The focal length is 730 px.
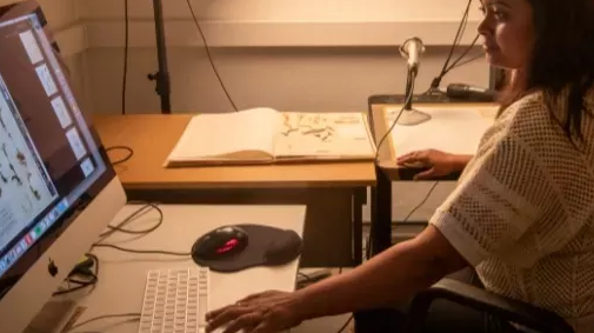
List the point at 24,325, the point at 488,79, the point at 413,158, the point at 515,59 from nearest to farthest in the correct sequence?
the point at 24,325 < the point at 515,59 < the point at 413,158 < the point at 488,79

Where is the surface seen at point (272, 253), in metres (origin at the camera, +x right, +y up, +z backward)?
(-0.04, -0.15, -1.32)

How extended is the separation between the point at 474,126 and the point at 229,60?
1091 millimetres

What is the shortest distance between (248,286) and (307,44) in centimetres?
153

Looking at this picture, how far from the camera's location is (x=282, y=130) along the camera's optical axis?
6.21 ft

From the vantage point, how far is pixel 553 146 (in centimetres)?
114

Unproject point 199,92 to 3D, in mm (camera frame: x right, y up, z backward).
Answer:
(-365, 278, -2737)

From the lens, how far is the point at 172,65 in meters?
2.70

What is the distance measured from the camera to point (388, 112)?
6.70 ft

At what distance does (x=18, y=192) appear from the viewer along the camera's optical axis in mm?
1059

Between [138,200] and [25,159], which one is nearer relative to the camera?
[25,159]

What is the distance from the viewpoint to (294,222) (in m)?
1.47

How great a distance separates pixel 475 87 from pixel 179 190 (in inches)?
40.4

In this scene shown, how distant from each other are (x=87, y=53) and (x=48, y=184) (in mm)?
1640

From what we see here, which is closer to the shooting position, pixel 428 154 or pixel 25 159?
pixel 25 159

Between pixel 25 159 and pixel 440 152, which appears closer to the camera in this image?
pixel 25 159

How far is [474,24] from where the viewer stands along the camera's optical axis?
2.60 meters

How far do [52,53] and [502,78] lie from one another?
142 cm

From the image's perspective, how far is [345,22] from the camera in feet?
8.50

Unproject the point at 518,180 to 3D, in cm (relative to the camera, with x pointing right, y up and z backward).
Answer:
(34, -2, -114)

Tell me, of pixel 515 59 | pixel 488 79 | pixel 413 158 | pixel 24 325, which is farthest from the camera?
pixel 488 79

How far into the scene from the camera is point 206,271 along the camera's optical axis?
127 cm

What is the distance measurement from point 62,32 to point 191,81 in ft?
1.62
